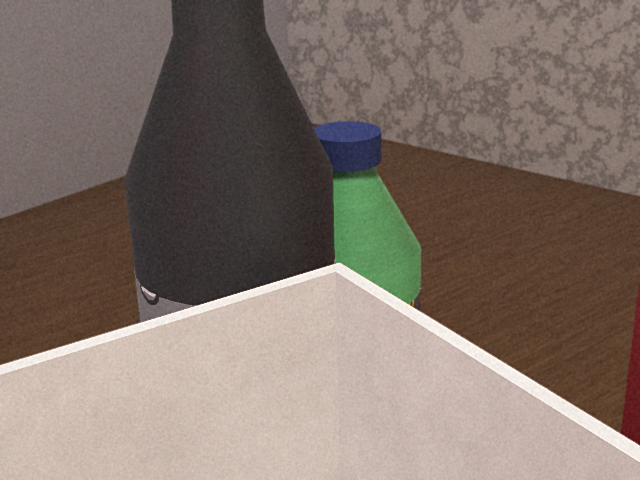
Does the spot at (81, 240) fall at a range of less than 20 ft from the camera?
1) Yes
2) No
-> 1
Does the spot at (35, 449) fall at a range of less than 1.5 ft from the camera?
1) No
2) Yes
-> 2
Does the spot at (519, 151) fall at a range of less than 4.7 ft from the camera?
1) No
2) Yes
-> 1
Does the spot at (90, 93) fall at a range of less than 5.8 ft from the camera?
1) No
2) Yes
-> 1
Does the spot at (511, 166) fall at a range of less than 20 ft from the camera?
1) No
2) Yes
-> 2
